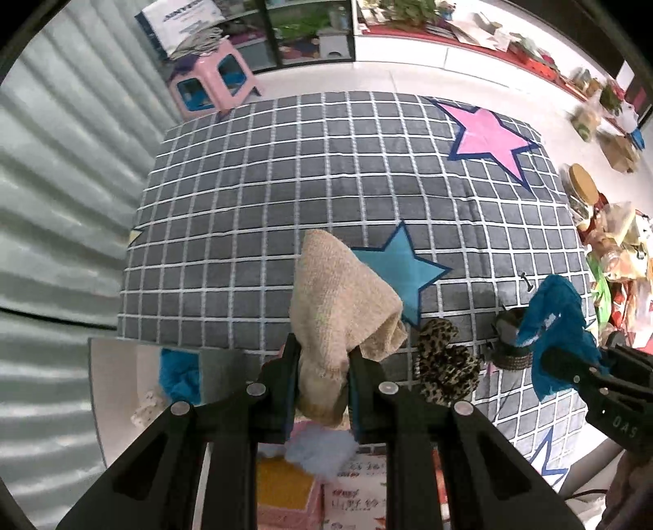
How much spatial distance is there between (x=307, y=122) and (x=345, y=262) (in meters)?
0.355

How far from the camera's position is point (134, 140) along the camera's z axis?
72.8 cm

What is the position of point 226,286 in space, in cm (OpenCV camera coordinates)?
(-12.0, 1.0, 30.7)

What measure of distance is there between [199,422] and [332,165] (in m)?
0.340

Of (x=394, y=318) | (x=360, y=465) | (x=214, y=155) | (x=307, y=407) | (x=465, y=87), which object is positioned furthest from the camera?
(x=465, y=87)

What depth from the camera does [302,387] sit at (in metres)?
0.087

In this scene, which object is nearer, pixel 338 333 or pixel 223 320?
pixel 338 333

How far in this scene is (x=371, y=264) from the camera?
11.55 inches

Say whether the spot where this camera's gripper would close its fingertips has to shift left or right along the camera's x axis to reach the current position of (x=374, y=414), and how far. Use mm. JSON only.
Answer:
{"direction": "right", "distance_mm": 17}

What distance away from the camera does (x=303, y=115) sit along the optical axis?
0.351 meters

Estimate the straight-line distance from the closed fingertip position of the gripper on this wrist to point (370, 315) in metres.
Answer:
0.041

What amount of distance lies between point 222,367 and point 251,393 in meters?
0.174

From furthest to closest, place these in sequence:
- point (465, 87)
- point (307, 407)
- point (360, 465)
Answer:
point (465, 87) → point (360, 465) → point (307, 407)

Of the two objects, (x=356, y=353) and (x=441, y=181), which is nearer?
(x=356, y=353)

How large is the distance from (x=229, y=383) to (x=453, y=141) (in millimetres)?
458

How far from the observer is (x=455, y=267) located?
27.8 centimetres

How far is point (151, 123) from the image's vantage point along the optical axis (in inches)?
31.53

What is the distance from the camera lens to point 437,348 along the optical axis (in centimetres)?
22.8

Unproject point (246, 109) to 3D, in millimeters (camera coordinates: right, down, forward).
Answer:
(-135, -312, 370)

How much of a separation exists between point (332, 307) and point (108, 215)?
1.022m

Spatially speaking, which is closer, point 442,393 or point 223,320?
point 442,393

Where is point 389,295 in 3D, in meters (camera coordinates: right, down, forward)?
(0.031, 0.008, 0.109)

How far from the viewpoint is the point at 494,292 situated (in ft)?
0.867

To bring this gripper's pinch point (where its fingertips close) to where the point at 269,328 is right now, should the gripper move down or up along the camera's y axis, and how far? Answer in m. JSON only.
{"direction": "down", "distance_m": 0.025}

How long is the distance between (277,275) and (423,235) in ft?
0.616

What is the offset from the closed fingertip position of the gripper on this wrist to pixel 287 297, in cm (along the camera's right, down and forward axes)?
(-3.8, -1.2, 16.4)

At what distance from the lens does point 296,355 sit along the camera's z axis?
96mm
